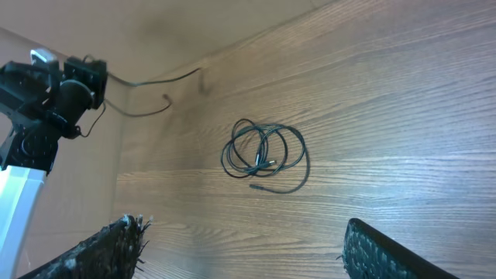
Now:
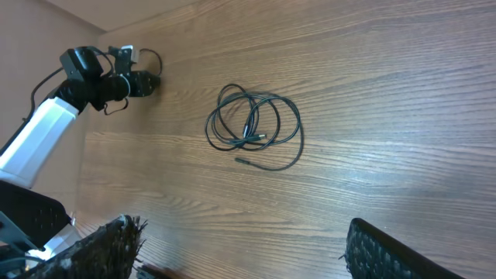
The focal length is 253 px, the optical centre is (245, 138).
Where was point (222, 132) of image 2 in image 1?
[237, 163]
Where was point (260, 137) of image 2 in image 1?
[271, 163]
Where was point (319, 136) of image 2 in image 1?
[323, 158]
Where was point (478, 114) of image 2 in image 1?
[461, 124]
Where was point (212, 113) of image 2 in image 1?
[226, 145]
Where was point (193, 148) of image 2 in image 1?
[212, 179]
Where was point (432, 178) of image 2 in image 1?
[429, 186]
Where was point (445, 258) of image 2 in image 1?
[455, 264]
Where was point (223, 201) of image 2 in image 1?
[241, 226]
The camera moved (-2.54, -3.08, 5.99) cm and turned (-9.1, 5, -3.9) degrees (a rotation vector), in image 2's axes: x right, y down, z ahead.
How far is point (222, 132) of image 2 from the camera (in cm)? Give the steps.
In image 1: (237, 163)
Lens distortion: small
Corrected for the turn = (237, 163) rotated by (9.1, -5, 3.9) degrees = (214, 121)
Disparity in y = 121 - 132 = -11 px
Pixels from centre = 121 - 138 = -17 px
Depth = (focal length × move down - pixels from centre × move ahead) / disparity = (253 × (-3.08) - (-17) × 5.99) / (-11) = (-779.24 - (-101.83)) / (-11) = -677.41 / (-11) = 61.6 cm
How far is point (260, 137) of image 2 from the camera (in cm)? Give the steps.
In image 1: (271, 163)
Lens distortion: small
Corrected for the turn = (271, 163) rotated by (9.1, -5, 3.9) degrees = (248, 124)
Disparity in y = 124 - 137 = -13 px
Pixels from centre = 124 - 138 = -14 px
Depth = (focal length × move down - pixels from centre × move ahead) / disparity = (253 × (-3.08) - (-14) × 5.99) / (-13) = (-779.24 - (-83.86)) / (-13) = -695.38 / (-13) = 53.5 cm
